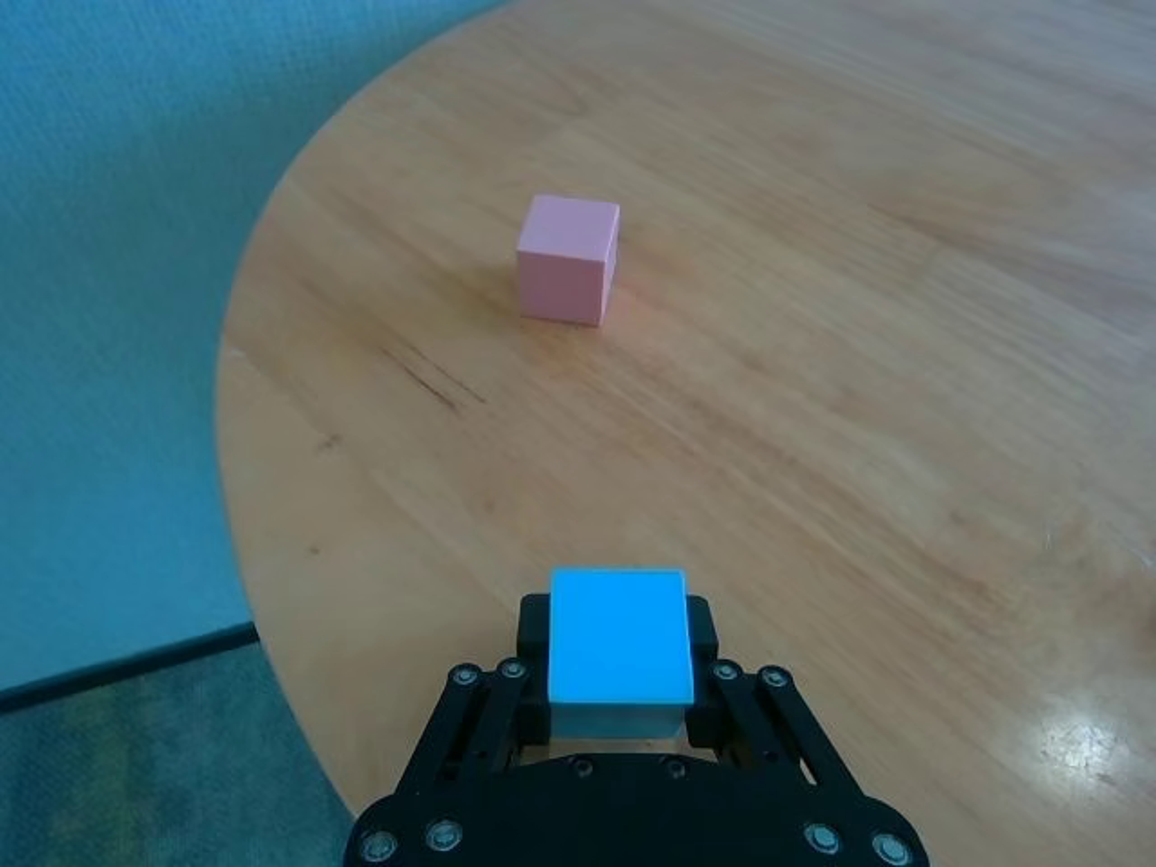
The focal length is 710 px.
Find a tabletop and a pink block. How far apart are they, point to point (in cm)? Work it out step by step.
Tabletop: pixel (867, 362), depth ≈ 24.4 cm
Pink block: pixel (569, 259), depth ≈ 22.8 cm
Gap in the image plane ≈ 10.8 cm
Depth gap = 24.4 - 22.8 = 1.6 cm
Total distance = sqrt(gap in the image plane^2 + depth gap^2) = sqrt(10.8^2 + 1.6^2) = 10.9 cm
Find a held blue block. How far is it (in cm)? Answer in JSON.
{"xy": [618, 636], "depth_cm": 14.3}
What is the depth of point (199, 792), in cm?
83.8
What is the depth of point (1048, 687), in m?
0.18
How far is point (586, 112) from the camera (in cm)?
33.6
